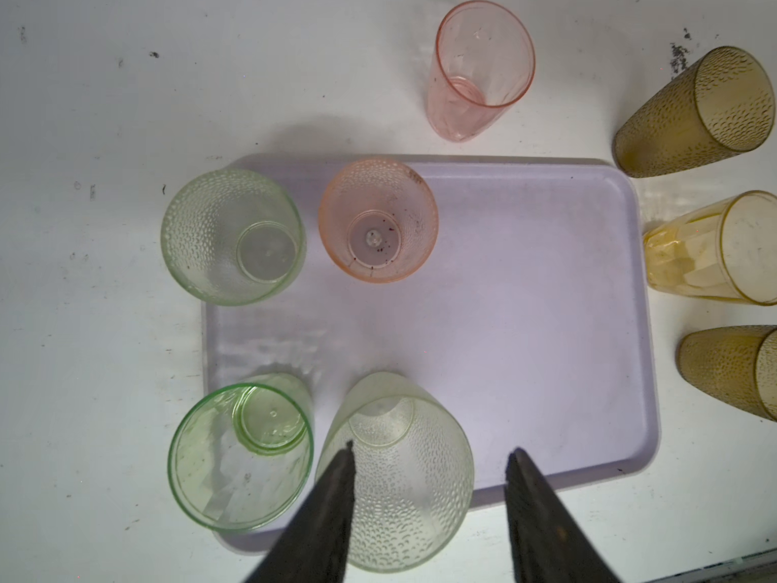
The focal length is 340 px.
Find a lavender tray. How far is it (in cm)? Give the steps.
Pixel: (523, 317)
Edges: (202, 330), (650, 333)
Size in the image = √((650 − 202)² + (333 − 330)²) = 448 px
True size ≈ 38.6 cm
Distance = focal length × true size ÷ size in the image = 340 × 38.6 ÷ 448 = 29.3 cm
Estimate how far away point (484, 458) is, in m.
0.294
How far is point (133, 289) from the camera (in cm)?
25.2
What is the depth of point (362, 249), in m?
0.282
